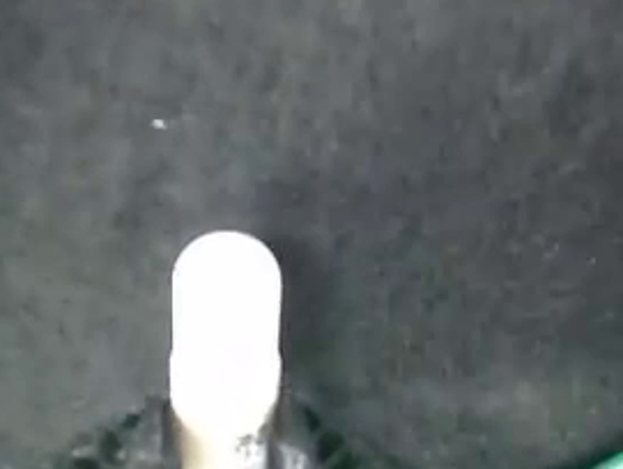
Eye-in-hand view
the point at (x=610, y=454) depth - 13.4 cm
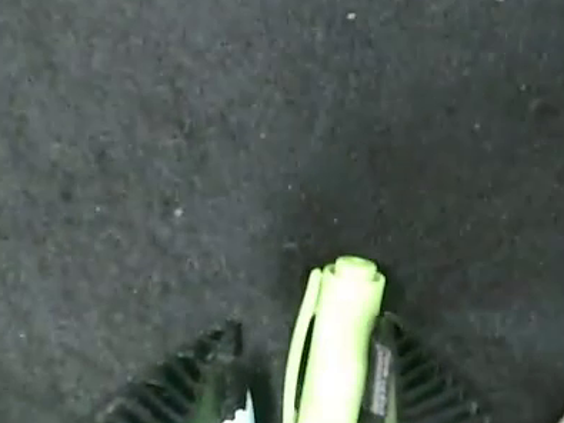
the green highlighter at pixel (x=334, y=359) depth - 12.4 cm
